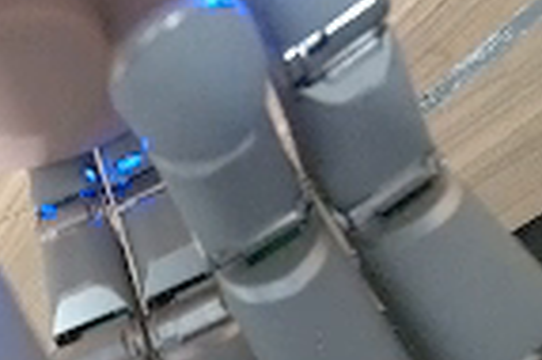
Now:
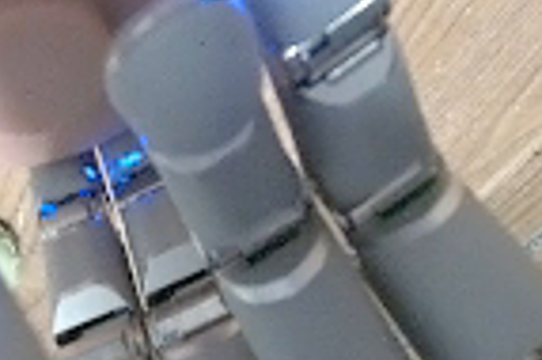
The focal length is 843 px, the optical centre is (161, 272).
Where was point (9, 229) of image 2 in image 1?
out of view
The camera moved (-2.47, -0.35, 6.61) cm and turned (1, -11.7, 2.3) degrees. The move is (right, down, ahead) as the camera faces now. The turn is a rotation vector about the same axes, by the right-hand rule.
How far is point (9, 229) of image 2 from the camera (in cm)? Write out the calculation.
Match in image 1: out of view, so can't triangulate
Depth by eye ≈ 32.0 cm
